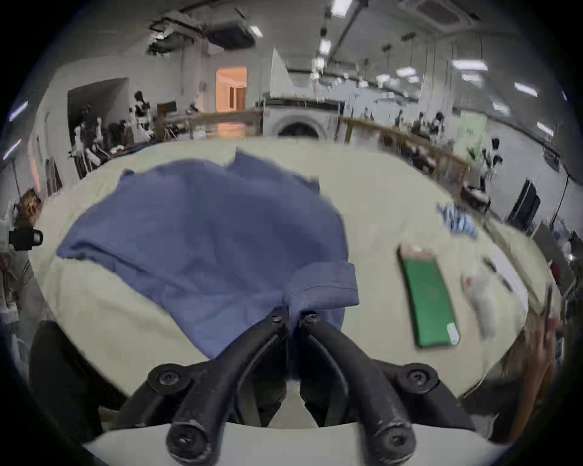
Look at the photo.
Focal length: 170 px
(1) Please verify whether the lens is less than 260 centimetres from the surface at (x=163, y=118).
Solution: no
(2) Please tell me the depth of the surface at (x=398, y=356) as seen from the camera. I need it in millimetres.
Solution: 123 millimetres, roughly.
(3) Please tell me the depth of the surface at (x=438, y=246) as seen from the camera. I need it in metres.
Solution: Around 0.256 metres.
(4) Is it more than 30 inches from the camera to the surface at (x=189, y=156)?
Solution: no
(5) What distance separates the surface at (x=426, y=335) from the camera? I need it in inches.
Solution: Somewhere near 5.1 inches.
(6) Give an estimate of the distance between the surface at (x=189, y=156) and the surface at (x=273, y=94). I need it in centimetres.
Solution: Straight line: 650.6 centimetres.
